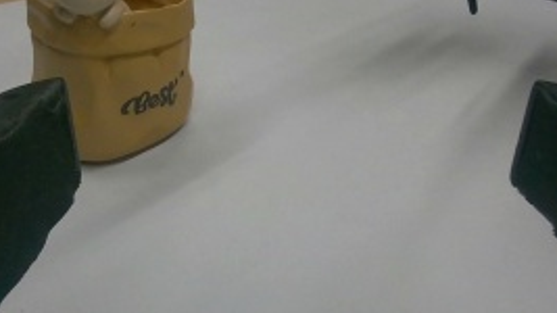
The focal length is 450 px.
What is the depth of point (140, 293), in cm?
16.9
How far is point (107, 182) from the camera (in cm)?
21.7
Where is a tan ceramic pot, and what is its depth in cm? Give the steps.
Pixel: (124, 65)
Edge pixels: (33, 74), (189, 56)
Size in the image = sqrt((189 - 33)^2 + (74 - 56)^2) = 157 px
Physical size ≈ 7.4 cm
Distance from the camera = focal length * physical size / size in the image = 450 * 7.4 / 157 = 21.2 cm
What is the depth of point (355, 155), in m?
0.256
